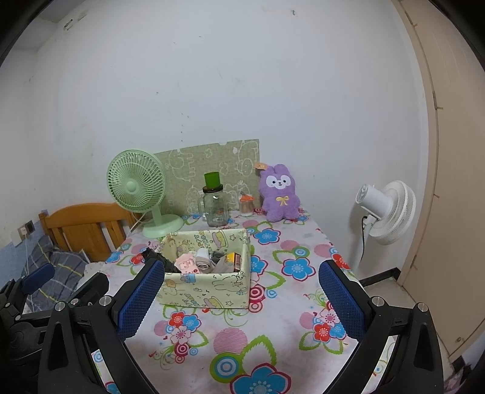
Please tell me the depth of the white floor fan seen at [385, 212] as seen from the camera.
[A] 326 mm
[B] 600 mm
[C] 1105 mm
B
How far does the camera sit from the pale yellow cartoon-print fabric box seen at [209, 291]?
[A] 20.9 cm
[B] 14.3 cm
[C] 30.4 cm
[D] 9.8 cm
C
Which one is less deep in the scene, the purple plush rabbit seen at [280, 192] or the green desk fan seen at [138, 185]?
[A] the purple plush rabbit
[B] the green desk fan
B
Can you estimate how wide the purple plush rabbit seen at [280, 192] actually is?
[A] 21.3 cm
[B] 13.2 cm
B
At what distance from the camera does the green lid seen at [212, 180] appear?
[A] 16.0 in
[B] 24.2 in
B
